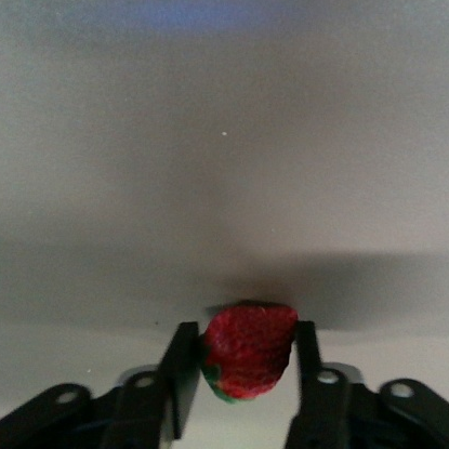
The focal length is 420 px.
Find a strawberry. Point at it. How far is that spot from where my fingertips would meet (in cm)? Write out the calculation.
Where the fingertips would meet: at (246, 343), depth ≈ 16.4 cm
Strawberry: at (248, 338), depth ≈ 14.3 cm
Ahead = object depth − fingertip depth = 14.3 − 16.4 = -2.1 cm
Right of the fingertips ≈ 0.2 cm
Down from the fingertips ≈ -1.0 cm
Distance = √(ahead² + right² + down²) = √((-2.1)² + 0.2² + (-1.0)²) = 2.3 cm
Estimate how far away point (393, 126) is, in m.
0.116
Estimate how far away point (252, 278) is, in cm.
15.1
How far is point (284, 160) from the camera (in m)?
0.124
